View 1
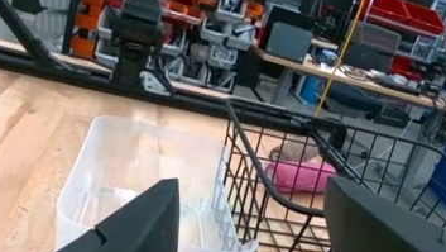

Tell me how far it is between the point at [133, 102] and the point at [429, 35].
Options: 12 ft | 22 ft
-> 12 ft
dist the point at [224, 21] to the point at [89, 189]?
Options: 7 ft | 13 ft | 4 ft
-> 7 ft
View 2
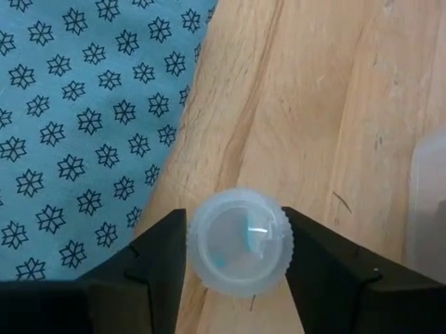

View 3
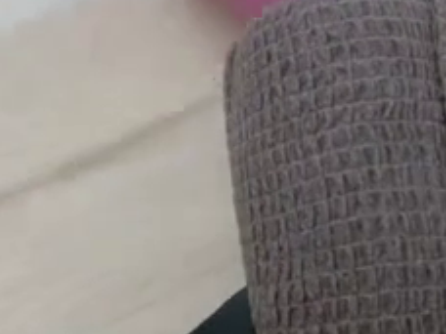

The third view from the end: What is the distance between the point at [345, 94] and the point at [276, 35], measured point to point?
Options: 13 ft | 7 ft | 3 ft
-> 3 ft
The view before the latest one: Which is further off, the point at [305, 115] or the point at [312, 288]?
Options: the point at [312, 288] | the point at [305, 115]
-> the point at [305, 115]
